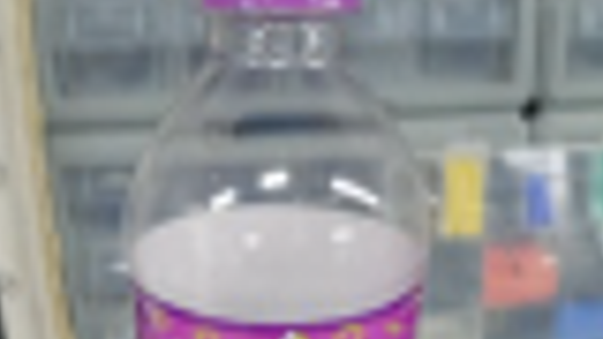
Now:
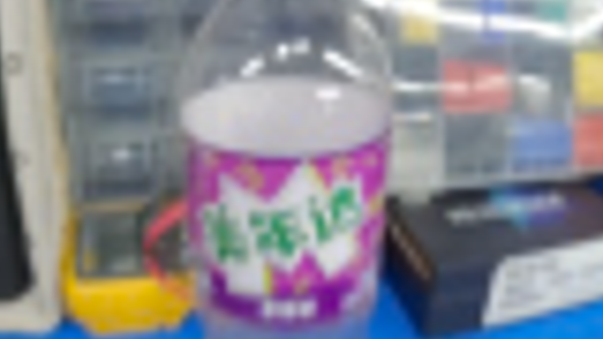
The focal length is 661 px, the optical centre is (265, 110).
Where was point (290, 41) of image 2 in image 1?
moved
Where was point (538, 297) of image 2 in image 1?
out of view
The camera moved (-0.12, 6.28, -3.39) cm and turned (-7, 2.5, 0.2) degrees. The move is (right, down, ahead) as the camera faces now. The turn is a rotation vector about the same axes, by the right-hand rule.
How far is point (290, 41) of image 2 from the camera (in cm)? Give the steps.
Same point in image 1: it moved, so can't triangulate
Depth by eye ≈ 16.4 cm
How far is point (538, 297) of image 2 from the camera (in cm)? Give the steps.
Same point in image 1: out of view, so can't triangulate
Depth by eye ≈ 34.8 cm
